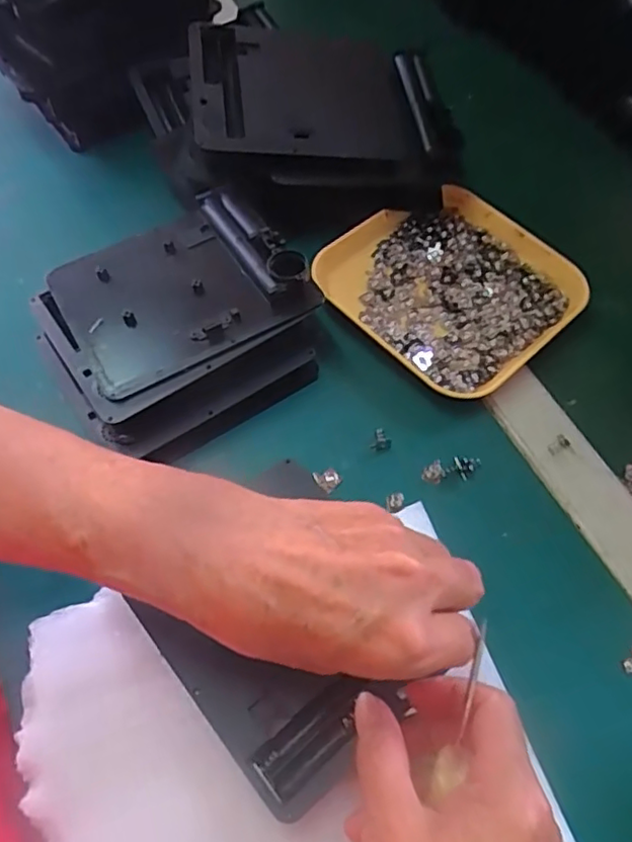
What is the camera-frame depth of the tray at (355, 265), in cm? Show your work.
Edge pixels: (372, 216), (536, 355)
Physical size parallel to the image plane ≈ 14.3 cm
Size in pixels = √((536 - 372)² + (355 - 216)²) = 215 px
Focal length ≈ 620 px
Depth = focal length · physical size / size in pixels = 620 · 14.3 / 215 = 41.2 cm
